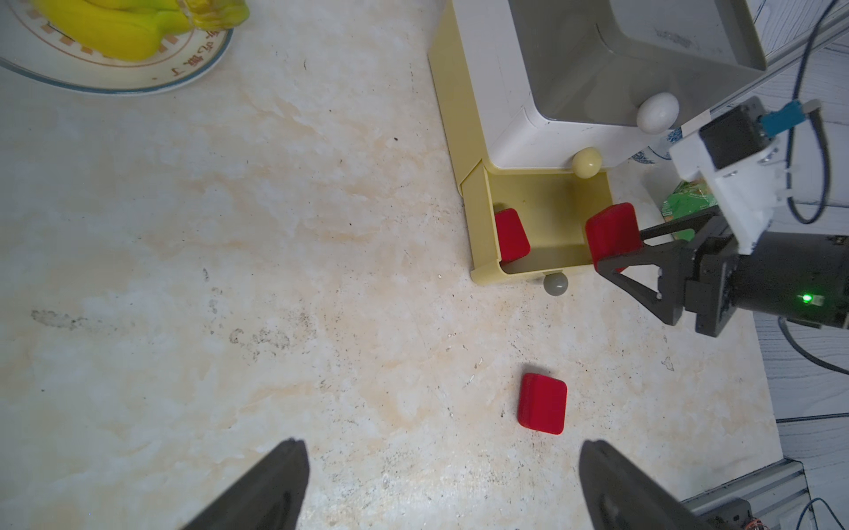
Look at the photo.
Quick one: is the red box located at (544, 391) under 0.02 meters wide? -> no
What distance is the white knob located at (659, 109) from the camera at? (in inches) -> approximately 9.3 inches
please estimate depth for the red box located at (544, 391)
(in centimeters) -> approximately 34.1 centimeters
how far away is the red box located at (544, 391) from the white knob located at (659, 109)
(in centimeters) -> approximately 27.5 centimeters
